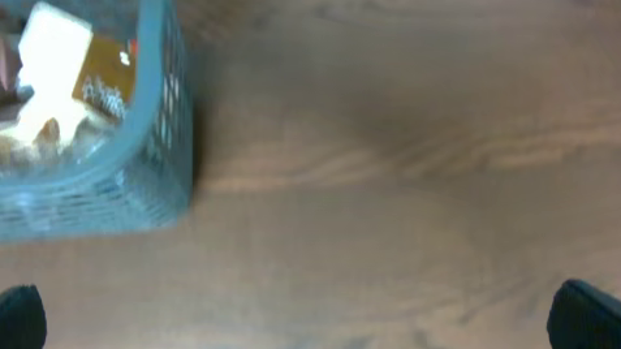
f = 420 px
Operator: Compare the point at 576,249 with the point at 486,56: which one is closer to the camera?
Robot: Out of the point at 576,249 and the point at 486,56, closest to the camera is the point at 576,249.
Operator: What's the length of the vector from the point at 486,56 to the point at 337,319?
Robot: Going straight from the point at 486,56 to the point at 337,319 covers 41.5 centimeters.
Operator: is the point at 259,275 further away than 100 centimeters from cam
Return a boolean.
Robot: false
Operator: How far from the point at 25,317 is the point at 259,275?
Robot: The point at 25,317 lies at a distance from the point at 259,275 of about 41.6 centimeters.
Operator: I need to know which of the point at 251,293 and the point at 577,31 is farther from the camera.
Robot: Checking the point at 251,293 against the point at 577,31, the farther from the camera turns out to be the point at 577,31.
Operator: Is the point at 25,317 more remote from the camera than the point at 337,319? Return a boolean.
Robot: false
Operator: Please determine how far apart the point at 251,293 and the point at 576,249 are.
Robot: The point at 251,293 and the point at 576,249 sit about 38.4 centimeters from each other.
